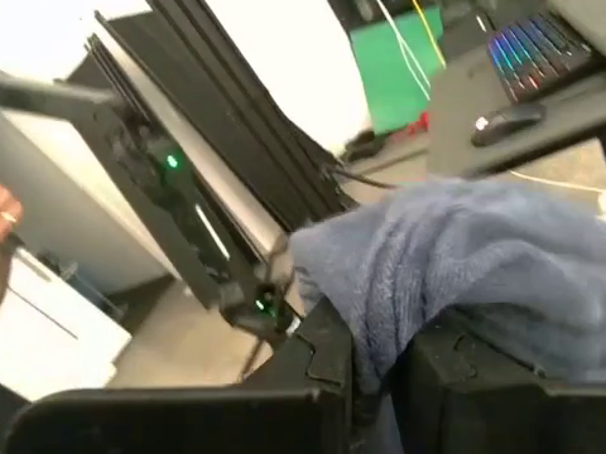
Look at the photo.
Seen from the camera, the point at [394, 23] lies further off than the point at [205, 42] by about 8.8 feet.
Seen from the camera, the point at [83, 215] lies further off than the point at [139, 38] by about 2.5 feet.
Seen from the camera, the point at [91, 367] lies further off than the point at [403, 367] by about 10.2 feet.
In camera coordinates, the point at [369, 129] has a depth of 11.9 feet.
